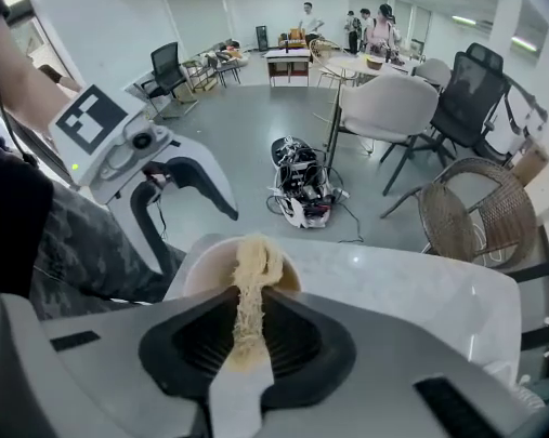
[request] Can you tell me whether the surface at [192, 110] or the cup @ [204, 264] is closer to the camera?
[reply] The cup @ [204, 264].
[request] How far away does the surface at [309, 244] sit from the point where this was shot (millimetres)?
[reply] Approx. 203 mm.
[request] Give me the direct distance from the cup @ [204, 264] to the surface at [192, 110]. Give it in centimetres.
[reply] Approx. 251.3 cm.
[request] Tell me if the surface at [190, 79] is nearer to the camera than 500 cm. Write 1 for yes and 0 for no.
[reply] 1
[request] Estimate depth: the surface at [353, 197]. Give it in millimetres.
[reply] Approx. 1042 mm.
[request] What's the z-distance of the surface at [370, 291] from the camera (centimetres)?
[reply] Approx. 17.5 cm.
